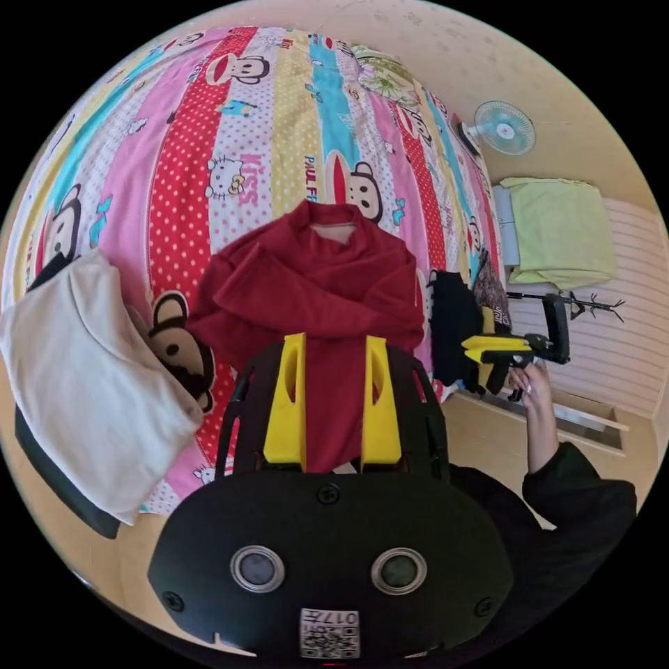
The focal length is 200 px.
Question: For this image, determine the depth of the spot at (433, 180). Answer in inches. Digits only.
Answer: 18.4

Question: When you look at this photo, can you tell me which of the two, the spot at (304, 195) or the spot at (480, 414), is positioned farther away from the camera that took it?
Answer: spot at (480, 414)

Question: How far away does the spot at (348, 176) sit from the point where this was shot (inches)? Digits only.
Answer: 12.8

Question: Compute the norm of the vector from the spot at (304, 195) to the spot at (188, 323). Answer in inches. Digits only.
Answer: 11.2

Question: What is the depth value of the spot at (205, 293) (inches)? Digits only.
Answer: 9.2

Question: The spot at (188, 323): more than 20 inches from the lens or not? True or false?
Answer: false

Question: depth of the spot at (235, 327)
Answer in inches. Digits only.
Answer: 9.9

